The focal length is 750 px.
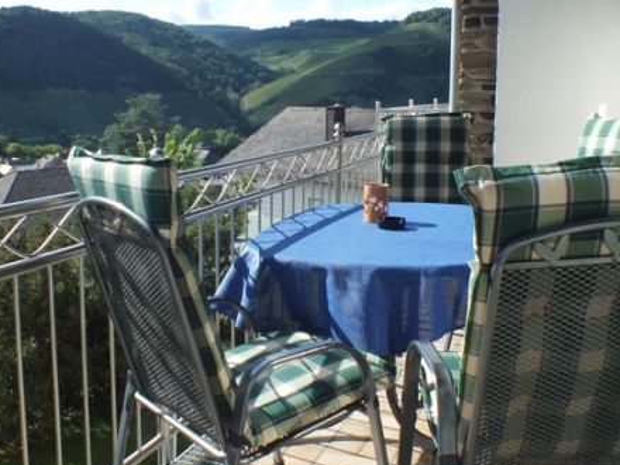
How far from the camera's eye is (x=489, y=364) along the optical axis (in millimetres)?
1565

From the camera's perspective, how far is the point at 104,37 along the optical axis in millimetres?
45004

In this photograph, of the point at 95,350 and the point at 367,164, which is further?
the point at 95,350

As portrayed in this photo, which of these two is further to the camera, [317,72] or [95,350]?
[317,72]

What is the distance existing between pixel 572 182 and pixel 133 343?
1184mm

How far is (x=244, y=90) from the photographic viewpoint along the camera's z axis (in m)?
49.7

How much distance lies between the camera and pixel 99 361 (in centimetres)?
1337

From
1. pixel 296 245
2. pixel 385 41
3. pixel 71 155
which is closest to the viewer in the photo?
pixel 71 155

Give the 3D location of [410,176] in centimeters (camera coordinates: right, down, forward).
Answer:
(56, -32, 427)

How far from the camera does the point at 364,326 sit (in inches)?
85.3

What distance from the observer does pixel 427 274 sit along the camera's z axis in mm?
2130

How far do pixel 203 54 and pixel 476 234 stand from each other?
52159 millimetres

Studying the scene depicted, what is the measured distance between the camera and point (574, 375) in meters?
1.62

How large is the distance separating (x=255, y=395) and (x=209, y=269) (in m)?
7.74

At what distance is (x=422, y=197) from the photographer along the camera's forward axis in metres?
4.26

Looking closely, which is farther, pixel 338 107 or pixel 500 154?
pixel 338 107

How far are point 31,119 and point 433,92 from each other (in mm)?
23196

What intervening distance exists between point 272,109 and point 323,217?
42.2m

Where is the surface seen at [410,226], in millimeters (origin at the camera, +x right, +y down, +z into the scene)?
(365, -25, 2781)

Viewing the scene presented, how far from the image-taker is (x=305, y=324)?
2.32m

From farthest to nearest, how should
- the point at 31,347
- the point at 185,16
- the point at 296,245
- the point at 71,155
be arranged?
the point at 185,16
the point at 31,347
the point at 296,245
the point at 71,155

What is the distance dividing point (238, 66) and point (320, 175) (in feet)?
158

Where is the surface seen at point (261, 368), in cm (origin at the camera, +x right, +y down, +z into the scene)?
(-11, 31, 173)
